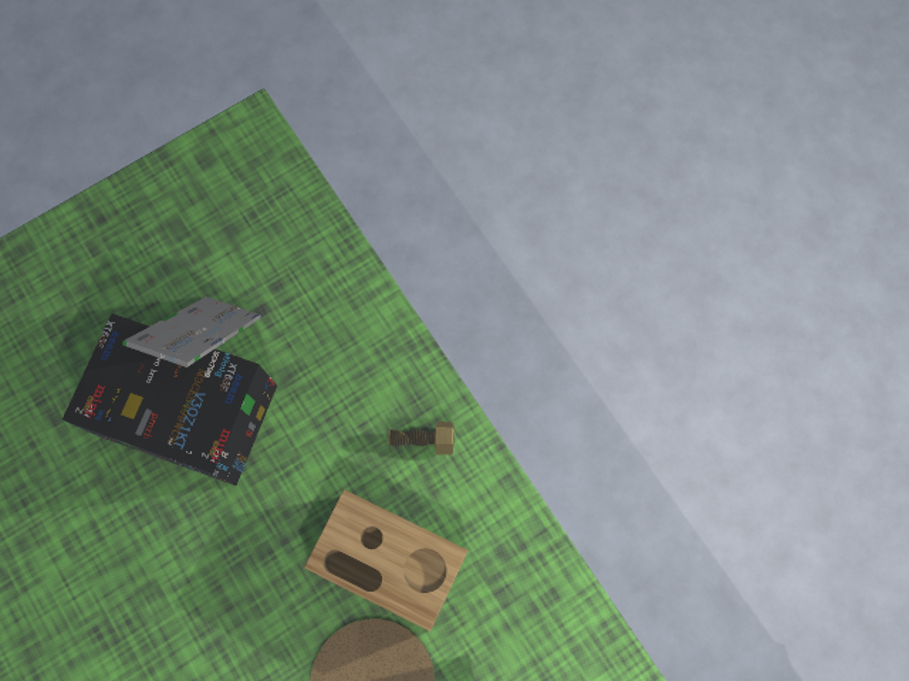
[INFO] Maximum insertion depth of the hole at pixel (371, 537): 2.1 centimetres
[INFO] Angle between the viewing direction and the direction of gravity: 15°
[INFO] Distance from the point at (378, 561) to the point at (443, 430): 12.3 centimetres
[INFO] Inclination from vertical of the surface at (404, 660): 90°
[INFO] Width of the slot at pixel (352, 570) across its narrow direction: 1.9 centimetres
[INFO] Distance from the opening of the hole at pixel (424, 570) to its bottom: 0.9 centimetres
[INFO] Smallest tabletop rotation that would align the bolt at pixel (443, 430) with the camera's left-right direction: 0°
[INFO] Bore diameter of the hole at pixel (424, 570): 3.5 centimetres
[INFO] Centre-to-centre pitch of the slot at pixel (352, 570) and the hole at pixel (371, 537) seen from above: 3.0 centimetres
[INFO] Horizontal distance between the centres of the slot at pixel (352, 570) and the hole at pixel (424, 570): 5.8 centimetres
